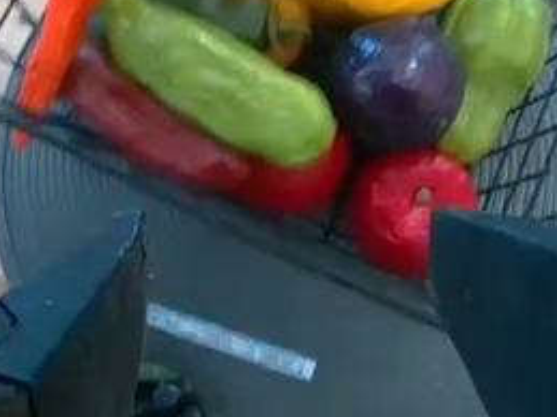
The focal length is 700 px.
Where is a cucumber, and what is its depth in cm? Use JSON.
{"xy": [261, 108], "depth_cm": 31.0}
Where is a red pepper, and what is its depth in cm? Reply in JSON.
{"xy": [413, 181], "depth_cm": 34.3}
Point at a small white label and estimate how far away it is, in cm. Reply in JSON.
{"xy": [179, 323], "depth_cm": 39.1}
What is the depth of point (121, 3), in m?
0.33
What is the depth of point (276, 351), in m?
0.38
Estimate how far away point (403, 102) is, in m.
0.32
